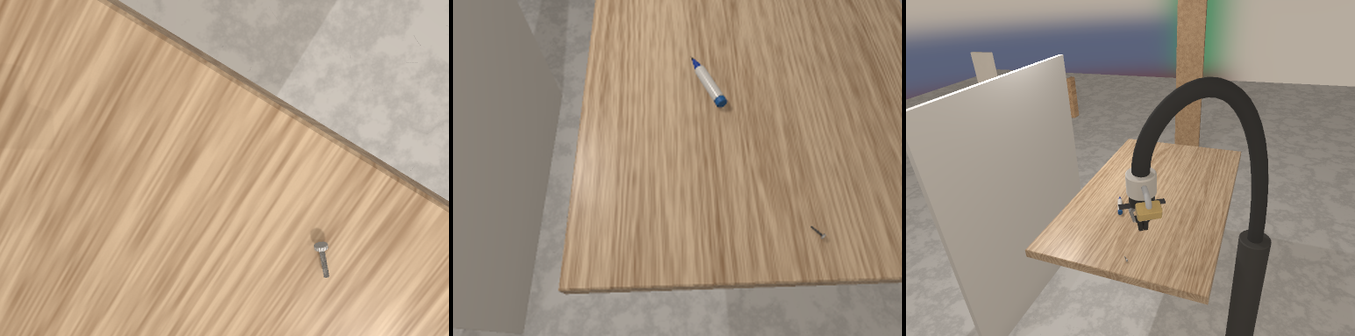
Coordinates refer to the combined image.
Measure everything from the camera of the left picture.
line length the bolt at pixel column 321, row 250 to the point at column 284, row 330 ... 5 centimetres
the point at column 81, row 67 depth from viewpoint ... 24 centimetres
the bolt at pixel column 321, row 250 z-depth ... 25 centimetres
